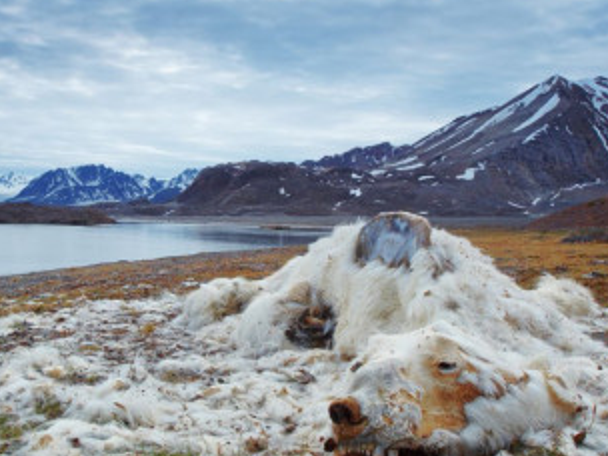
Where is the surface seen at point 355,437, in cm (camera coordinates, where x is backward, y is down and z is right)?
(-364, 141, 33)

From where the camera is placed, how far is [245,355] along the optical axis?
751cm

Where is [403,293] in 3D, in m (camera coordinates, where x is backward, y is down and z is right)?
(-6.86, 0.83, 1.22)

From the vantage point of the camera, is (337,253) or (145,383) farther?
(337,253)

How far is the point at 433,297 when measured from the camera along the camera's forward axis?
6.41 metres

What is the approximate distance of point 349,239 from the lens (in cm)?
824

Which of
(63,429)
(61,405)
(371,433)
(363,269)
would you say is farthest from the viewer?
(363,269)

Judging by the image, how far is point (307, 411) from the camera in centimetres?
499

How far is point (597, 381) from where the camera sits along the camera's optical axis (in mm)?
5395

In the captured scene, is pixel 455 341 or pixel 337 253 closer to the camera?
pixel 455 341

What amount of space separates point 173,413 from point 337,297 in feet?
11.0

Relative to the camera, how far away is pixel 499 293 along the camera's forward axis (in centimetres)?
717

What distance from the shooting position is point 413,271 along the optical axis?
22.9 feet

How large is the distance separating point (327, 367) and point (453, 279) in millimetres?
1866

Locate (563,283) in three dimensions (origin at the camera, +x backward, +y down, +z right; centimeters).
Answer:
(-951, 96, 440)

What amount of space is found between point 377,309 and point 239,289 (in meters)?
3.45

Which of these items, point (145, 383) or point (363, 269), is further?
point (363, 269)

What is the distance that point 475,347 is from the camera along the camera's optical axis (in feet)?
15.4

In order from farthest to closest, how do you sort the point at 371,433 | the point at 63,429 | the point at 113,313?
the point at 113,313
the point at 63,429
the point at 371,433

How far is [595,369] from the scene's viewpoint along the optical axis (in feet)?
18.8

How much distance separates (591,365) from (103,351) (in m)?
6.27

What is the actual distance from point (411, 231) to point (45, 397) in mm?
4829

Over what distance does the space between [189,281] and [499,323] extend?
446 inches
